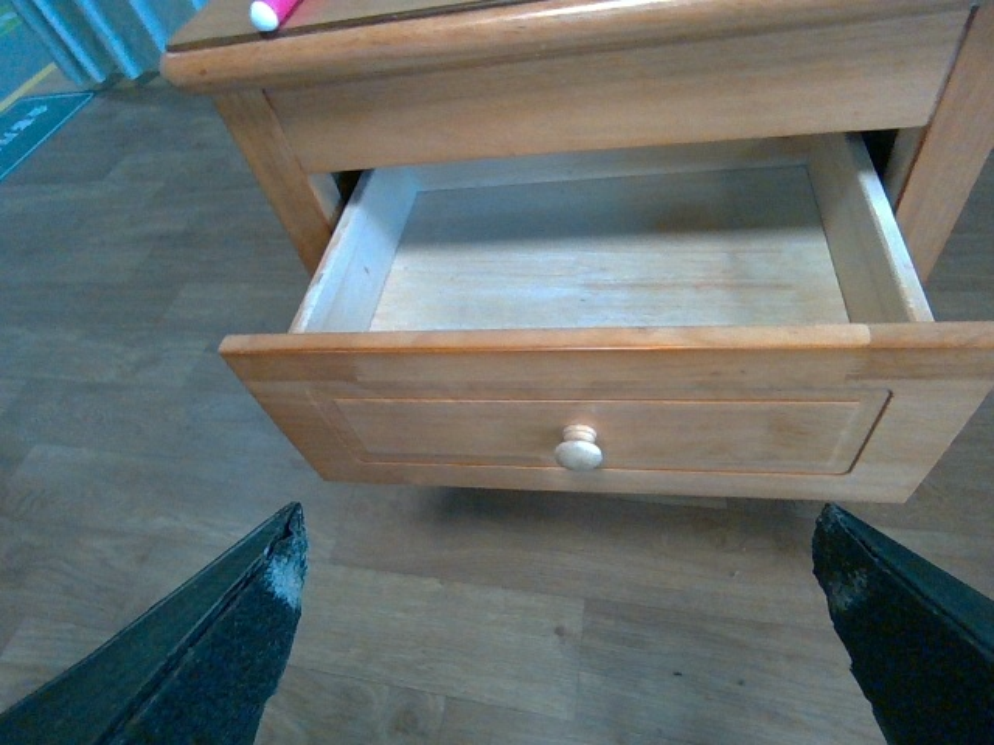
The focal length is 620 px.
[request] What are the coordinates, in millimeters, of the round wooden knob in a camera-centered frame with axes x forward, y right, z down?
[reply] (330, 43, 39)
